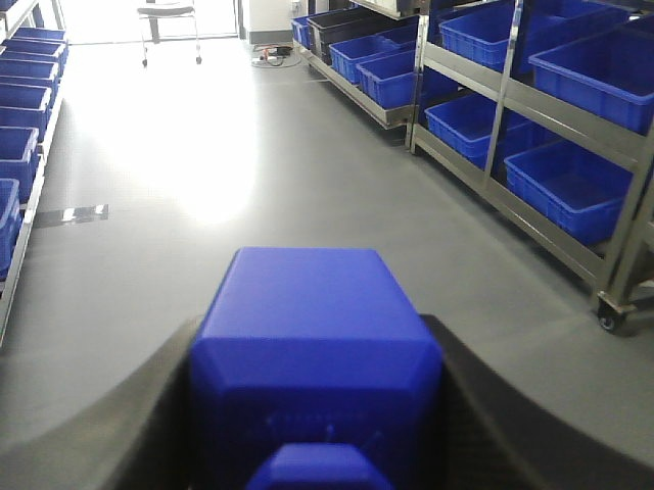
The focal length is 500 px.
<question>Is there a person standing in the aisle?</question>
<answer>No, nobody is there.</answer>
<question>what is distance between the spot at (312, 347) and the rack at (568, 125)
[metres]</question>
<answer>~1.73 m</answer>
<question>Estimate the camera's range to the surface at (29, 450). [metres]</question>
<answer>~0.07 m</answer>
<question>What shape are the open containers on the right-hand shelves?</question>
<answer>Rectangular</answer>
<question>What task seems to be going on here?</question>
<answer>A gripper seems to be moving through an aisle of shelves, perhaps to pick or stock items in bins.</answer>
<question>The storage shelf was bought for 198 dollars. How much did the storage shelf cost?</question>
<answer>198 dollars</answer>
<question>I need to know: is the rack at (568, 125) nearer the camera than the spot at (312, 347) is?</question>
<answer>no</answer>
